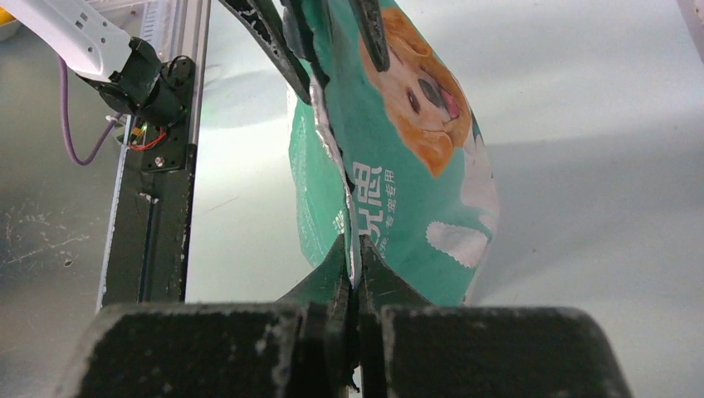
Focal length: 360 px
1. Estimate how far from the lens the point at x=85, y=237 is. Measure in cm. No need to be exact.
Approx. 53 centimetres
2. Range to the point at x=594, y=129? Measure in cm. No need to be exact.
Approx. 45 centimetres
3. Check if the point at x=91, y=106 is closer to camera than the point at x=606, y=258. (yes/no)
No
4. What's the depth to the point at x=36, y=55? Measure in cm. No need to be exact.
Approx. 67 centimetres
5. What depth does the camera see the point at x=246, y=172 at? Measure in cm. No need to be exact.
Approx. 52 centimetres
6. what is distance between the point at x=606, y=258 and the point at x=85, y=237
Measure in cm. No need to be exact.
Approx. 71 centimetres
